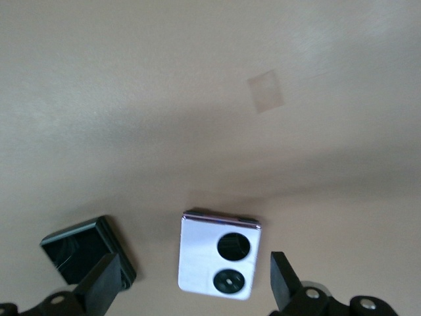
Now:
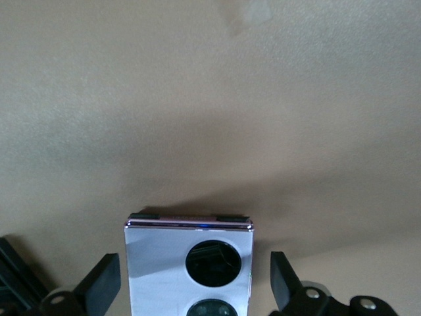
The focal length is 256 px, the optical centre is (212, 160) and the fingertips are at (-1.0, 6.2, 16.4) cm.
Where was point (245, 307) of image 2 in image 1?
[251, 277]
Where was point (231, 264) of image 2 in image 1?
[244, 248]
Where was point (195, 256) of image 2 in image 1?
[223, 241]
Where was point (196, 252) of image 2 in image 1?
[223, 238]
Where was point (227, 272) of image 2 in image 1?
[241, 252]
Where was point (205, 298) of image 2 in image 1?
[226, 268]
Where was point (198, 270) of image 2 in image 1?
[223, 250]
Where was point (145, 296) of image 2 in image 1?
[189, 263]
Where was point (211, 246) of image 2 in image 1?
[233, 236]
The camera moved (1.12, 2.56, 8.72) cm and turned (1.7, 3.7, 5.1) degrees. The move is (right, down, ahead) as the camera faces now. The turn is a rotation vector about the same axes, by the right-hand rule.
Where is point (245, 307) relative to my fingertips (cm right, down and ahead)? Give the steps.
Match in image 1: (251, 277)
Lens distortion: small
With the camera's turn undone = (251, 277) rotated by (-1.7, -3.7, -5.1) degrees = (245, 282)
Disparity in y = 282 − 307 = -25 px
Pixels from centre = 282 − 160 = 122 px
Depth = (focal length × move down − pixels from centre × move ahead) ÷ disparity = (256 × 2.56 − 122 × 8.72) ÷ (-25) = (655.36 − 1063.84) ÷ (-25) = -408.48 ÷ (-25) = 16.3 cm
Right of the camera = (x − centre x) × depth ÷ focal length = (245 − 212) × 16.3 ÷ 256 = 2.1 cm
Down from the camera = (y − centre y) × depth ÷ focal length = (307 − 160) × 16.3 ÷ 256 = 9.4 cm
From the fingertips = (right, down, depth) − fingertips = (2.1, 9.4, 16.3) − (-1.0, 6.2, 16.4) = (3.1, 3.2, -0.1) cm
Between the fingers? no
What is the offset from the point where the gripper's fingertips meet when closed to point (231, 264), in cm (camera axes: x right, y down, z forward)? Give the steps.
Match in image 1: (244, 248)
Lens distortion: small
With the camera's turn undone = (244, 248) rotated by (-1.7, -3.7, -5.1) degrees = (236, 253)
Disparity in y = 253 − 264 = -11 px
Pixels from centre = 253 − 160 = 93 px
Depth = (focal length × move down − pixels from centre × move ahead) ÷ disparity = (256 × 2.56 − 93 × 8.72) ÷ (-11) = (655.36 − 810.96) ÷ (-11) = -155.6 ÷ (-11) = 14.1 cm
Right of the camera = (x − centre x) × depth ÷ focal length = (231 − 212) × 14.1 ÷ 256 = 1.0 cm
Down from the camera = (y − centre y) × depth ÷ focal length = (264 − 160) × 14.1 ÷ 256 = 5.7 cm
From the fingertips = (right, down, depth) − fingertips = (1.0, 5.7, 14.1) − (-1.0, 6.2, 16.4) = (2.0, -0.5, -2.3) cm
Between the fingers? maybe
